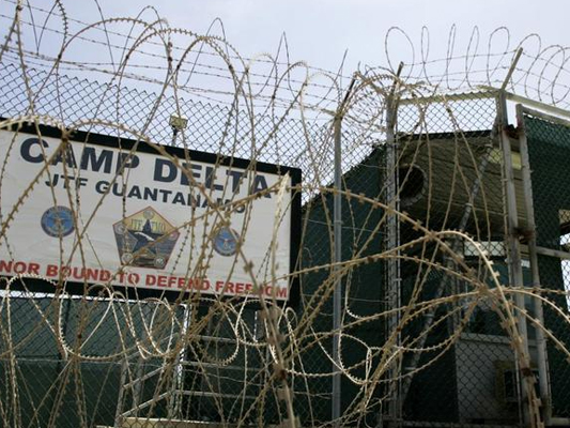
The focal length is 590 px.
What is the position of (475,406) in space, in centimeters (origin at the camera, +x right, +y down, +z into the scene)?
(222, 224, 683)

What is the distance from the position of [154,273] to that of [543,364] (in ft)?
11.0

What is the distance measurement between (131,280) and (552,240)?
13.4ft

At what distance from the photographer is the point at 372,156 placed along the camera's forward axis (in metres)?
5.88

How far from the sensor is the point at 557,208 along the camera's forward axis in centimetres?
590

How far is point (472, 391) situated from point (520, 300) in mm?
2529

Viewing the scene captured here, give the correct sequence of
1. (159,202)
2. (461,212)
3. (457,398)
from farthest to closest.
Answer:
(461,212), (457,398), (159,202)

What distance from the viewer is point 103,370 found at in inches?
276

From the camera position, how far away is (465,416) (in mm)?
6748

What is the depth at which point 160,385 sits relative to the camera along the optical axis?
93.2 inches

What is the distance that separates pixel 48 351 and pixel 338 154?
3.90 metres

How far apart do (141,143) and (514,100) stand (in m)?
3.52

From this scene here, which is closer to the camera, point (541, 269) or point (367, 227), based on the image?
point (541, 269)

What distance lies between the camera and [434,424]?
4573 millimetres

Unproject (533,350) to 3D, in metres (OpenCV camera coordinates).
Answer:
(2.51, 1.38, 5.91)

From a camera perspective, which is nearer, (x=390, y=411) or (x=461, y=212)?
(x=390, y=411)

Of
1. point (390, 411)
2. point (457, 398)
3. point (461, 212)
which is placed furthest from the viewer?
point (461, 212)

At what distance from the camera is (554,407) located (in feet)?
18.3

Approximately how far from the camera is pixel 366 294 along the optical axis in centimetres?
695

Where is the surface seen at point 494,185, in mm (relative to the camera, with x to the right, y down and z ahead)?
(2864, -387, 8001)

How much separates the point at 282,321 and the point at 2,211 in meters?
2.53

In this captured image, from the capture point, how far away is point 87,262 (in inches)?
202

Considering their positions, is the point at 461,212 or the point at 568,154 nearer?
the point at 568,154
